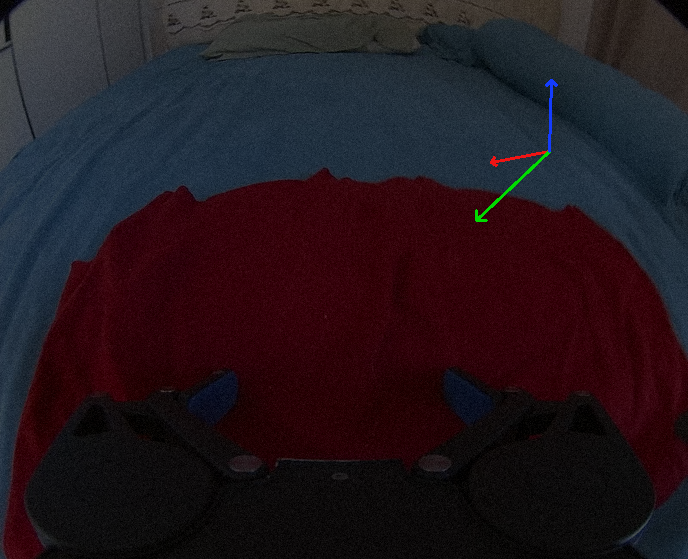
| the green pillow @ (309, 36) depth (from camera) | 68.1 cm. |
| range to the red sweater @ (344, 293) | 15.9 cm. |
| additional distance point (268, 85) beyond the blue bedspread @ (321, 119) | 10.2 cm. |
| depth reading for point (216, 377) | 11.3 cm. |
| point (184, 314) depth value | 14.8 cm. |
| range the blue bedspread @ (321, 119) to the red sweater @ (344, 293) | 27.4 cm. |
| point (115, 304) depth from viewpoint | 13.6 cm. |
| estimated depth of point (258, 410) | 12.7 cm. |
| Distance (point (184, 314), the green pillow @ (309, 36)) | 92.2 cm. |
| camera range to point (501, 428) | 7.1 cm. |
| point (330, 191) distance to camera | 21.7 cm. |
